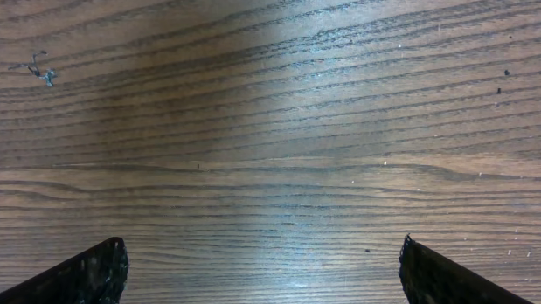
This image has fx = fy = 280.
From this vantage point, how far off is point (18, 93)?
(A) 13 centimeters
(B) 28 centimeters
A
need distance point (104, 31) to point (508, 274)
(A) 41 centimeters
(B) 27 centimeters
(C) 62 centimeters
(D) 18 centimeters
B
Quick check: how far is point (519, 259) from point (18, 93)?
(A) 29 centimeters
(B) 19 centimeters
A
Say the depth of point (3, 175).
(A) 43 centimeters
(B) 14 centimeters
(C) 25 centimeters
B
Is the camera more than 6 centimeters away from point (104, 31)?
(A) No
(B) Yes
B
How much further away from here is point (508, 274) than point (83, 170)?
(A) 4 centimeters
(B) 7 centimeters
A
